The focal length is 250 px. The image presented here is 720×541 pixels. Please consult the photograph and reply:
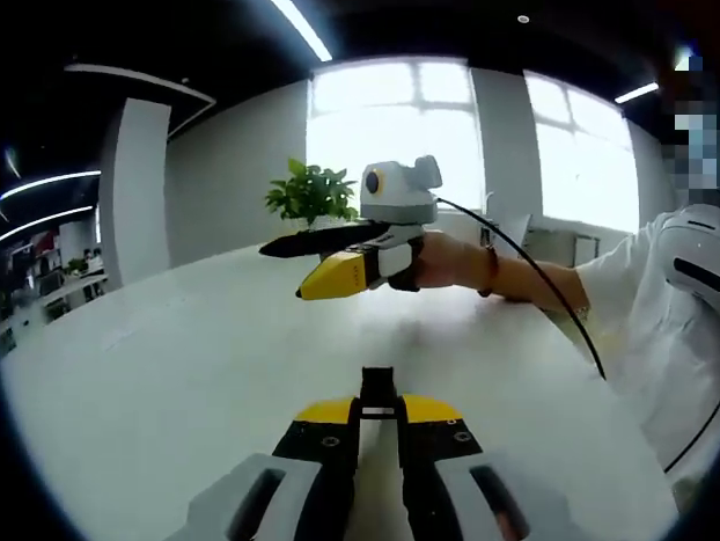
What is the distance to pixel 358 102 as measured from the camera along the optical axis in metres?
1.997

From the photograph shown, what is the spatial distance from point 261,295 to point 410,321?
9.45 inches

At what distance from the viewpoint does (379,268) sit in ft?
0.568

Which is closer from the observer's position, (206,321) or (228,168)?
(206,321)

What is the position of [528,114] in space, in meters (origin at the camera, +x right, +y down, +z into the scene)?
(1.587, -1.544, 1.575)

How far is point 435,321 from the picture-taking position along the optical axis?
253 mm

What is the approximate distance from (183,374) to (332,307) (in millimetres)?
198

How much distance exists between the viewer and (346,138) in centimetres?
210.9

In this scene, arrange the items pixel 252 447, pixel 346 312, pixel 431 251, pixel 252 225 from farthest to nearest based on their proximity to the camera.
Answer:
pixel 252 225 → pixel 346 312 → pixel 431 251 → pixel 252 447

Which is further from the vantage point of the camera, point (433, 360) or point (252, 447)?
point (433, 360)

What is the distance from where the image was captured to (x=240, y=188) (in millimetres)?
2331

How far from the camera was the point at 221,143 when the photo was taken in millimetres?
2270

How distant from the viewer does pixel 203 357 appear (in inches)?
7.52

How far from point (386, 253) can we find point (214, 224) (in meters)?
2.947

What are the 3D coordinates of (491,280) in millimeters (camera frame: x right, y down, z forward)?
(154, 11, 258)

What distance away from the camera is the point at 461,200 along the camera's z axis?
1.981 meters

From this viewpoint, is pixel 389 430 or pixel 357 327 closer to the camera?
pixel 389 430

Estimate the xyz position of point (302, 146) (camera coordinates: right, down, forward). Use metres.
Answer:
(-0.567, -1.211, 2.132)

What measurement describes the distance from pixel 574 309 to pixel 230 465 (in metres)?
0.403

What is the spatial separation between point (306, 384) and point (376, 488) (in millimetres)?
96

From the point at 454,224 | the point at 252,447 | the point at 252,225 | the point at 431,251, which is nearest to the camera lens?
the point at 252,447

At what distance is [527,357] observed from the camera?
165 millimetres

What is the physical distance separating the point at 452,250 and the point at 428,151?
2.083m
